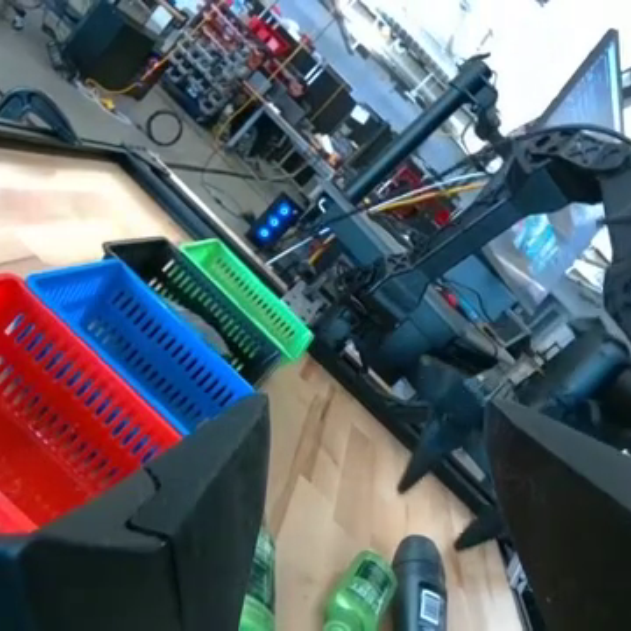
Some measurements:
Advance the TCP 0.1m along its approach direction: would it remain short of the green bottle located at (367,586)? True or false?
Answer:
true
